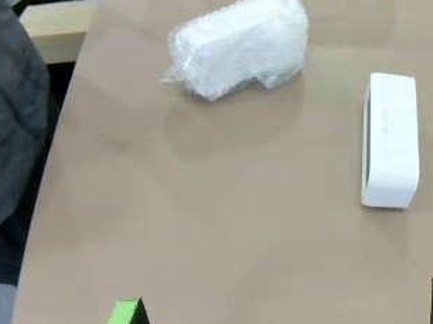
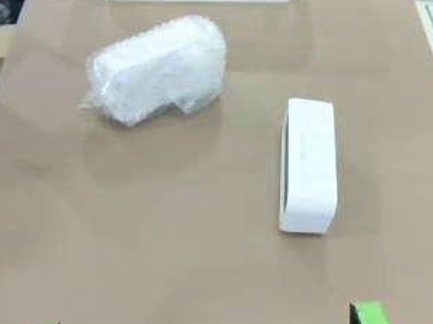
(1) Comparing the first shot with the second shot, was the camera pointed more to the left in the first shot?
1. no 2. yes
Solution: 2.
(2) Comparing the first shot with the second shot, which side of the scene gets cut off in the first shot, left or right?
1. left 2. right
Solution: 2.
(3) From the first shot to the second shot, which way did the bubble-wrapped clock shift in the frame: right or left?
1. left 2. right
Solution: 1.
